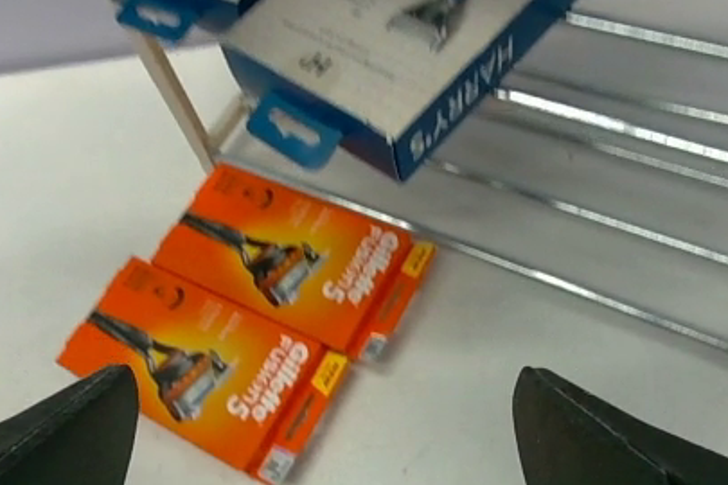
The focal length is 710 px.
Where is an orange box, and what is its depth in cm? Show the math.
Location: (239, 383)
Opposite edges: (169, 426), (236, 305)
Size in the image = √((236 − 169)² + (426 − 305)²) = 138 px
Actual size ≈ 9.5 cm
Distance from the camera = focal length × actual size / size in the image = 710 × 9.5 / 138 = 48.9 cm
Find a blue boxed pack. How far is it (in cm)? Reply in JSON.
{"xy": [367, 58], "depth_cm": 31.6}
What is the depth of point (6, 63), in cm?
71.6
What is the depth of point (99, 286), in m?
0.57
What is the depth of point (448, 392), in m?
0.47
